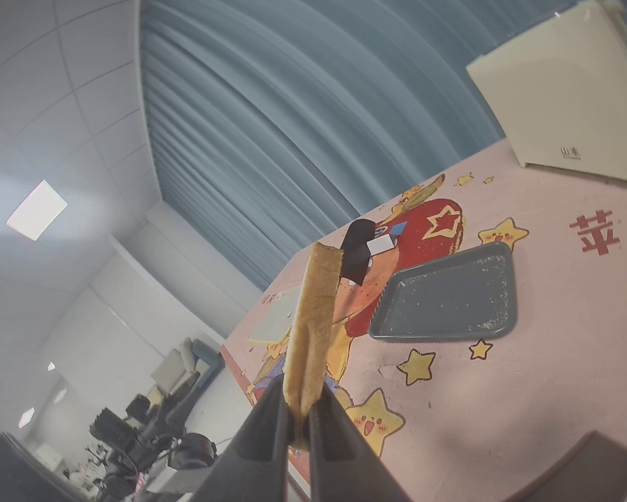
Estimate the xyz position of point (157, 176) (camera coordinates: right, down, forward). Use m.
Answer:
(-2.469, -1.232, 2.854)

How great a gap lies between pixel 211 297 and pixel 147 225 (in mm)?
1896

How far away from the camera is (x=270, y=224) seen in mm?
1930

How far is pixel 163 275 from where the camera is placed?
133.49 inches

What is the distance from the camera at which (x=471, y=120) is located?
617mm

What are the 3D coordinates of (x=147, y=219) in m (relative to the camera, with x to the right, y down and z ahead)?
(-3.126, -0.655, 3.405)

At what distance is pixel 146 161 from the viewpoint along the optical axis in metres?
2.366

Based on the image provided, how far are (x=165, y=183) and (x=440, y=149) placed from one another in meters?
3.565

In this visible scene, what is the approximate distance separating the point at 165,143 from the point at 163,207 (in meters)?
2.026

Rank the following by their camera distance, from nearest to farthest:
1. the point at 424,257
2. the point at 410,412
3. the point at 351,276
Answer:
the point at 410,412, the point at 424,257, the point at 351,276

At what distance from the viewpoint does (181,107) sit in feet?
4.541

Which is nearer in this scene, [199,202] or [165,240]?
[199,202]

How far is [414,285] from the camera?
25.2cm

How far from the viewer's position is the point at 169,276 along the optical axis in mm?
3434

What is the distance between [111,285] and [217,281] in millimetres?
2151

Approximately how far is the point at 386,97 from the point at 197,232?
3880mm

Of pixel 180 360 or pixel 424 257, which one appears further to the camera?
pixel 180 360

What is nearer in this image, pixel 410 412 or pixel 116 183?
pixel 410 412

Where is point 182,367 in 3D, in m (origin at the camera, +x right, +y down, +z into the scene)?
(-2.243, 1.973, 2.979)

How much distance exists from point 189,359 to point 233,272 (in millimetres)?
1747

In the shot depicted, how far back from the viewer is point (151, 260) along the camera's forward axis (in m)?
3.345

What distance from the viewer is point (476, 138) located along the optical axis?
650 millimetres

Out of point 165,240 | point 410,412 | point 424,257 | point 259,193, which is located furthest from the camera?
point 165,240
